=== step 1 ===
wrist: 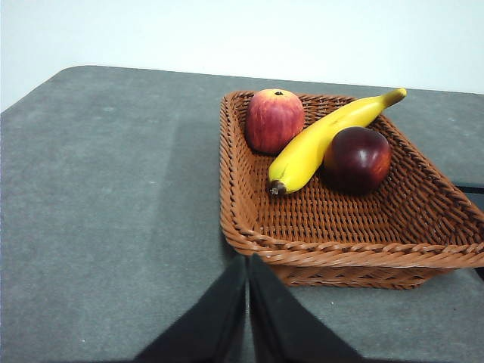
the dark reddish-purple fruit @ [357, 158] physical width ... 6.4 centimetres
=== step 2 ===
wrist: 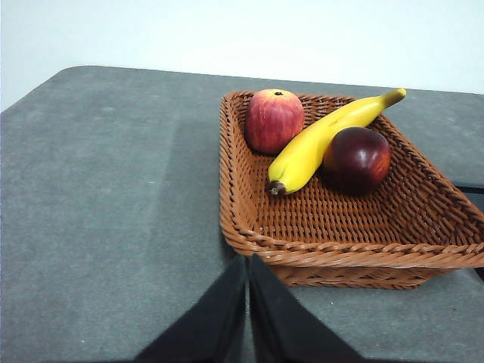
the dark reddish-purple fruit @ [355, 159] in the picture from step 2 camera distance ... 32.9 centimetres
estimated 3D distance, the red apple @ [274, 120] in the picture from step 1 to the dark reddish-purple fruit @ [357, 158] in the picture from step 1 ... 10.3 centimetres
